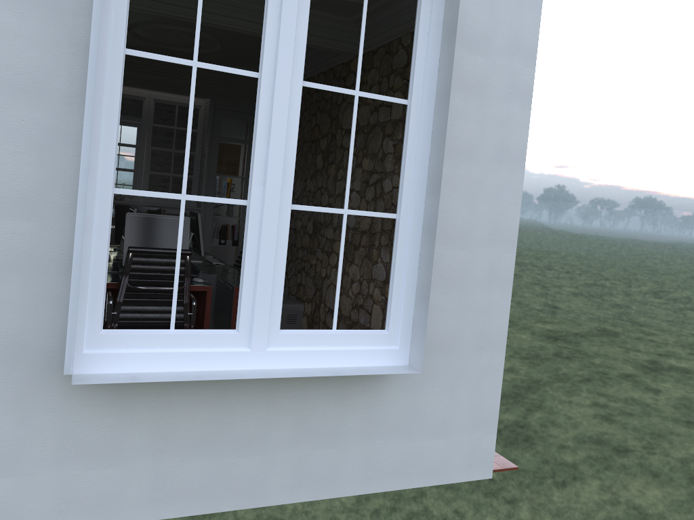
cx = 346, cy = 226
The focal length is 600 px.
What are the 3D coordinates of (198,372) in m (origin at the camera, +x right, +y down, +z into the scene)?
(-0.62, 0.61, 2.50)

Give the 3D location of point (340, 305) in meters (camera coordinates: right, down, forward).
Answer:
(-0.06, 0.70, 5.37)

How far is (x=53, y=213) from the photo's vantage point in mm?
2370

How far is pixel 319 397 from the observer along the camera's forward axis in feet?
9.51

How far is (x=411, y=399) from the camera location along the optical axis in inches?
123

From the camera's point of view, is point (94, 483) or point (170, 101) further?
point (170, 101)

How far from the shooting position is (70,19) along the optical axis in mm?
2344

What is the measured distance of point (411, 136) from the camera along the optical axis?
2.86 metres

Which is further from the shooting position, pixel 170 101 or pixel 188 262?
pixel 170 101

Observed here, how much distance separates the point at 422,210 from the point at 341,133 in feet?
9.45

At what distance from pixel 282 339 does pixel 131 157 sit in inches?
239

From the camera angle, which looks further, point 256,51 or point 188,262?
point 256,51

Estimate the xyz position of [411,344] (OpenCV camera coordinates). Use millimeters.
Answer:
(312, 578, 2923)

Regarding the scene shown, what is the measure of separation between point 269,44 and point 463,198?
1.28 m

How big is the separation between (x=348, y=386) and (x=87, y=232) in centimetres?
142

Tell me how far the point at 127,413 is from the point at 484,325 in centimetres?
185

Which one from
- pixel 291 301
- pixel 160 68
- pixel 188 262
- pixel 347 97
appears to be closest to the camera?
pixel 188 262

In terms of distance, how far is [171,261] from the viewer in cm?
412

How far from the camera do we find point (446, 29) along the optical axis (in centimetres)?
283

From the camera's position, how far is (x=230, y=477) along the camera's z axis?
2.74 m

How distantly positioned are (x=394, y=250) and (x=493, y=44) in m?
1.24

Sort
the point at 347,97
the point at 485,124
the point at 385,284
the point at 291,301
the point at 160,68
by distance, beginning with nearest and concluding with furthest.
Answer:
the point at 485,124 → the point at 385,284 → the point at 347,97 → the point at 291,301 → the point at 160,68

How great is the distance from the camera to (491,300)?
3.28 metres
